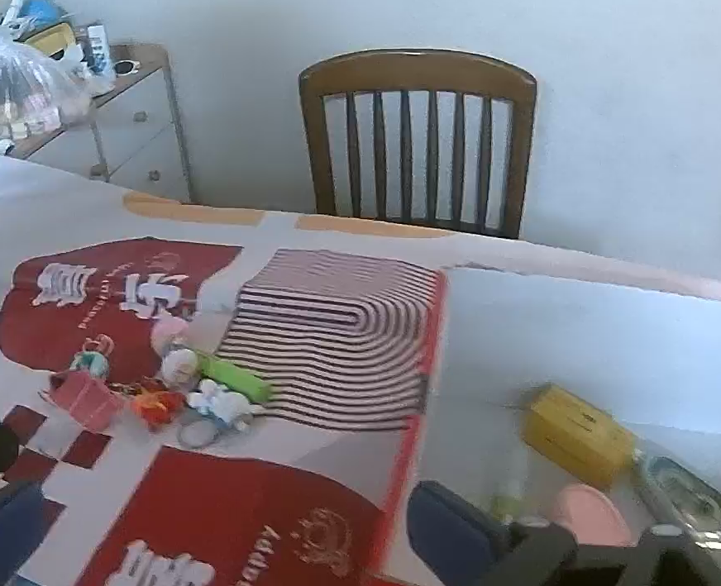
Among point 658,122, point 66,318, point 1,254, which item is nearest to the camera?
point 66,318

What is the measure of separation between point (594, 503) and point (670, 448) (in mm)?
100

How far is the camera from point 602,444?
36.4cm

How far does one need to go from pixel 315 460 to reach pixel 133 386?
0.165 metres

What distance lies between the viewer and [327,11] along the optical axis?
3.737 ft

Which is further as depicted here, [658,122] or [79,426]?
[658,122]

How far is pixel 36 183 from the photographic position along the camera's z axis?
75.8cm

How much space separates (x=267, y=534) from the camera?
1.135 feet

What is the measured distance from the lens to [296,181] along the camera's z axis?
4.520 ft

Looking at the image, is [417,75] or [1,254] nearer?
[1,254]

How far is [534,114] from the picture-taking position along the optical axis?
1.164m

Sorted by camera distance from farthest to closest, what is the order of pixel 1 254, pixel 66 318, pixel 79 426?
pixel 1 254, pixel 66 318, pixel 79 426

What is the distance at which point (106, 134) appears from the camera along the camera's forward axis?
3.492 feet

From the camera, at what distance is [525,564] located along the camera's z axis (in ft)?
0.259

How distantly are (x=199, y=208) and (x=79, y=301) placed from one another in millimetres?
195

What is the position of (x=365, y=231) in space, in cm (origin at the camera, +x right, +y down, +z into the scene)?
(0.6, -6.3, 63.5)

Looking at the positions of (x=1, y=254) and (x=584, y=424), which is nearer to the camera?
(x=584, y=424)

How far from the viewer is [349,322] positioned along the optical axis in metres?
0.502

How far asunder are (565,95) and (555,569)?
3.950 feet

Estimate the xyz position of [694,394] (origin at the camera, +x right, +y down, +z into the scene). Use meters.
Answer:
(0.241, 0.064, 0.387)

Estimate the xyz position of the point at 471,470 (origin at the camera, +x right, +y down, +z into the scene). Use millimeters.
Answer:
(75, 113, 386)

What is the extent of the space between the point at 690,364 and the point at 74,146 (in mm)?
979

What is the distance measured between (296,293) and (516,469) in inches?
9.29
